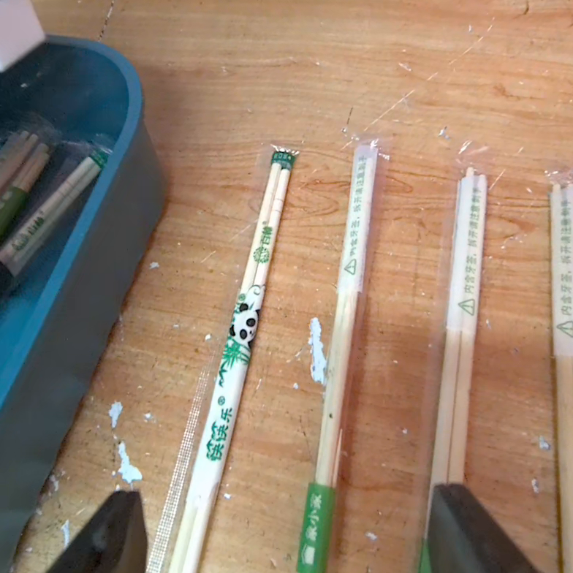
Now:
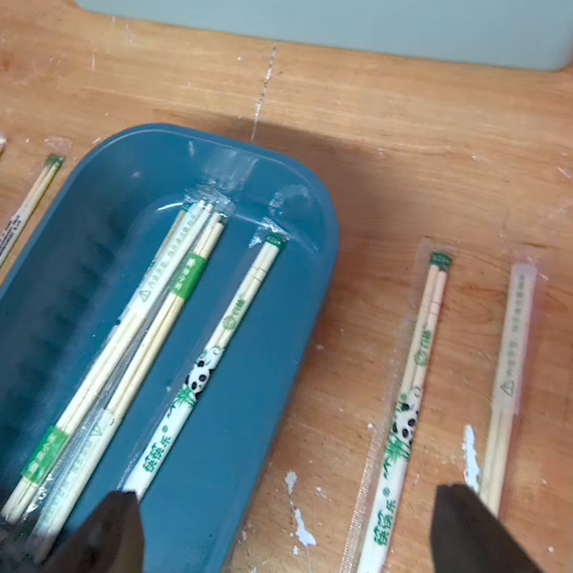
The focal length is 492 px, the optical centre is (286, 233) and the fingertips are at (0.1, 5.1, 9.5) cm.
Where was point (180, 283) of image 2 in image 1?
out of view
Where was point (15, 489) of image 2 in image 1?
out of view
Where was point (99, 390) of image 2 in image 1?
out of view
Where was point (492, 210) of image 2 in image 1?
[336, 108]
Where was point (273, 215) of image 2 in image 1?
[99, 133]
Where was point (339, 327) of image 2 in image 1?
[175, 240]
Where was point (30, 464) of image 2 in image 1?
out of view
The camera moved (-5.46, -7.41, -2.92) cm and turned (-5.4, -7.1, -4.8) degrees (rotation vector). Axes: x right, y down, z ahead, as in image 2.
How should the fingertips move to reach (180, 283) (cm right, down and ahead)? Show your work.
Same point in image 1: out of view, so can't triangulate
Depth ≈ 30.9 cm
Right of the camera ≈ -6.7 cm
Down from the camera ≈ 2.9 cm
Offset = (right, down, depth) - fingertips = (-6.7, 2.9, 30.9) - (0.1, 5.1, 9.5) = (-6.8, -2.2, 21.4) cm
Between the fingers? no
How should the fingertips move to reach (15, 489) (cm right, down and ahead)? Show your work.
Same point in image 1: out of view, so can't triangulate
Depth ≈ 27.2 cm
Right of the camera ≈ -15.0 cm
Down from the camera ≈ 13.2 cm
Offset = (right, down, depth) - fingertips = (-15.0, 13.2, 27.2) - (0.1, 5.1, 9.5) = (-15.1, 8.1, 17.7) cm
Between the fingers? no
